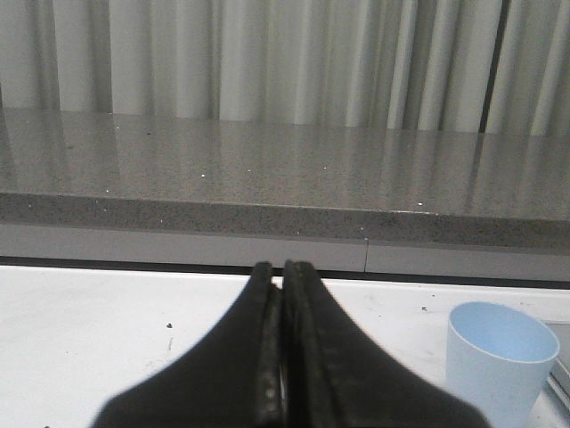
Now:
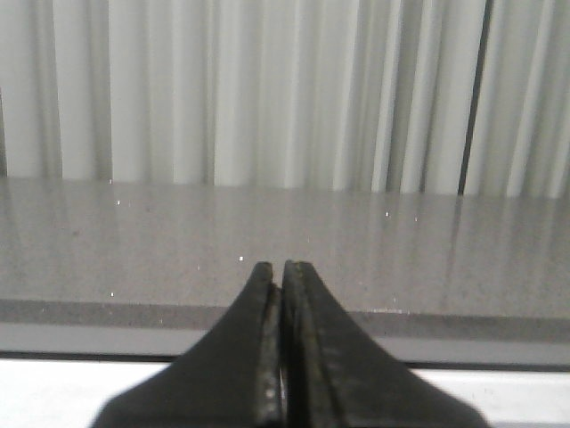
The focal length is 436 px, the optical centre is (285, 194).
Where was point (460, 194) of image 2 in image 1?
[481, 132]
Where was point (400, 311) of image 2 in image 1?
[425, 213]
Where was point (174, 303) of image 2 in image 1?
[175, 200]
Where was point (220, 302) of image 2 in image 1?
[226, 200]
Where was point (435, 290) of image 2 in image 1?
[463, 198]
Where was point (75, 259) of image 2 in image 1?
[68, 165]
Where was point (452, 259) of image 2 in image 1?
[479, 177]
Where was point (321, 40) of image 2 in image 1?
out of view
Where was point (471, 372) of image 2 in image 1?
[501, 284]
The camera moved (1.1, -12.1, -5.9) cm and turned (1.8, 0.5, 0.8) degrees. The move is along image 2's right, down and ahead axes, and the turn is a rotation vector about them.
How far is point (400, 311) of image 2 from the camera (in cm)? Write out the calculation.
Same point in image 1: (425, 213)
Lens distortion: small
With the camera's turn undone = (425, 213) rotated by (-1.8, -0.5, -0.8) degrees = (421, 225)
Parallax in y = 225 − 311 = -86 px
Pixels from centre = 225 − 194 = 31 px
Depth = (focal length × move down − pixels from centre × move ahead) ÷ parallax = (436 × (-12.1) − 31 × (-5.9)) ÷ (-86) = (-5275.6 − (-182.9)) ÷ (-86) = -5092.7 ÷ (-86) = 59.2 cm
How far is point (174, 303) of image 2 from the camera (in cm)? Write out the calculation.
Same point in image 1: (175, 200)
Lens distortion: small
With the camera's turn undone = (175, 200) rotated by (-1.8, -0.5, -0.8) degrees = (171, 215)
Parallax in y = 215 − 303 = -88 px
Pixels from centre = 215 − 194 = 21 px
Depth = (focal length × move down − pixels from centre × move ahead) ÷ parallax = (436 × (-12.1) − 21 × (-5.9)) ÷ (-88) = (-5275.6 − (-123.9)) ÷ (-88) = -5151.7 ÷ (-88) = 58.5 cm
